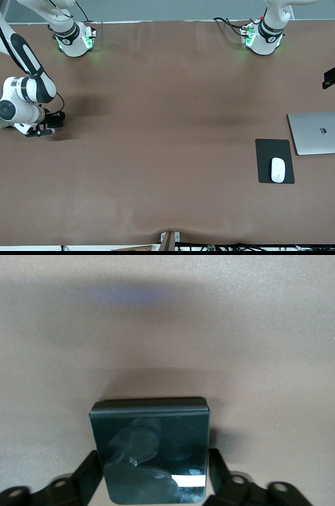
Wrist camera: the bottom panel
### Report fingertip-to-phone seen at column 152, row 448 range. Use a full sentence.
Right now, the phone seen at column 152, row 448 is 4.1 cm from the gripper tips.

